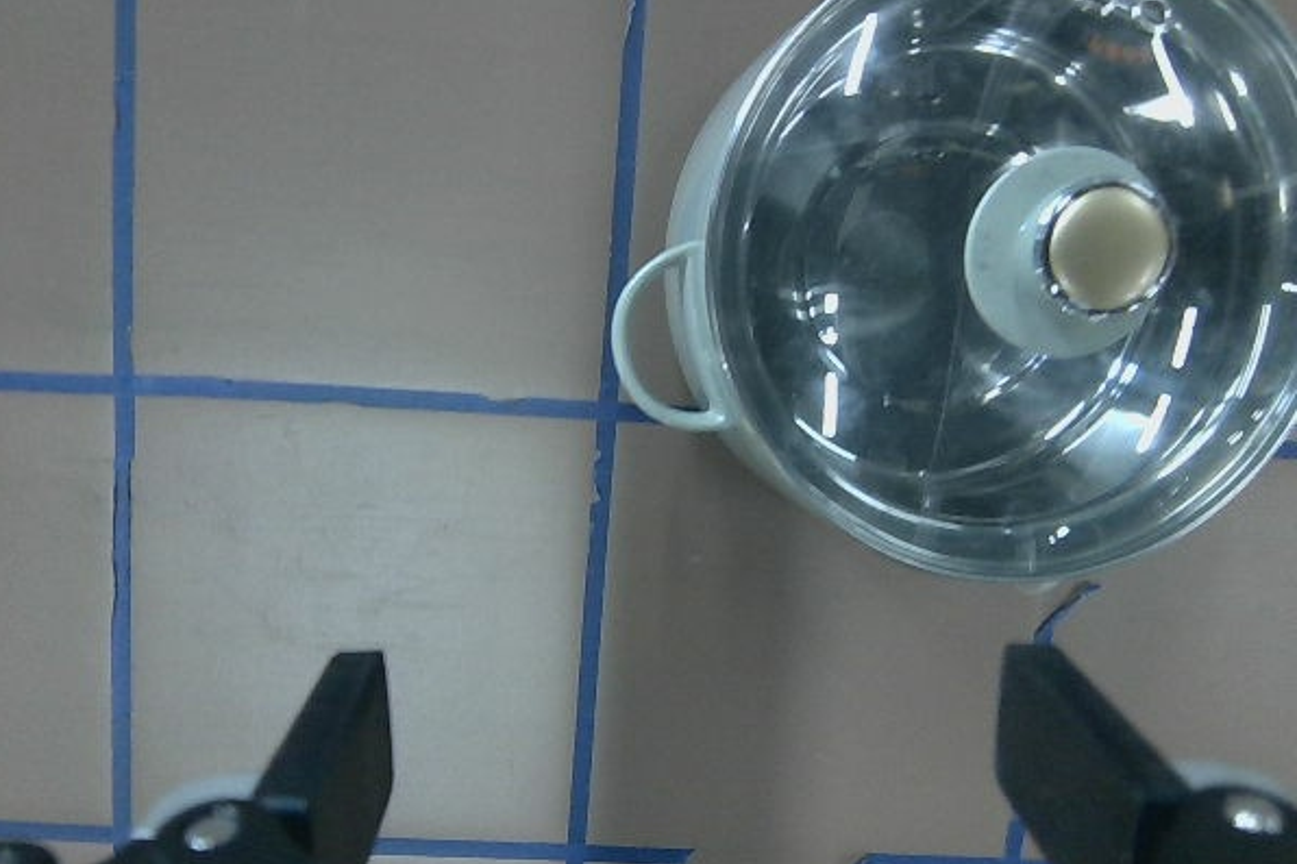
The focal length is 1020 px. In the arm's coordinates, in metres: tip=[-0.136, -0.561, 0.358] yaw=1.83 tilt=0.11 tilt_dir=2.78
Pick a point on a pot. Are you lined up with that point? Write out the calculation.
Pot: pixel (976, 268)
Going straight down, the gripper lands at: (612, 422)
Offset right in the picture ≈ 0.118 m
Offset up in the picture ≈ 0.068 m
Picture right, in the arm's axes = (cos(yaw), sin(yaw)) = (cos(1.83), sin(1.83)) = (-0.256, 0.967)
Picture up, in the arm's axes = (-sin(yaw), cos(yaw)) = (-0.967, -0.256)
Move = offset right × picture right + offset up × picture up = 0.118 × (-0.256, 0.967) + 0.068 × (-0.967, -0.256) = (-0.096, 0.097) m
Target = tip + move = (-0.136, -0.561) + (-0.096, 0.097) = (-0.232, -0.464) m
Length of the move = √((-0.096)² + 0.097²) = 0.136 m
Lined up (within 0.02 m)? 0.136 ≥ 0.02, so no
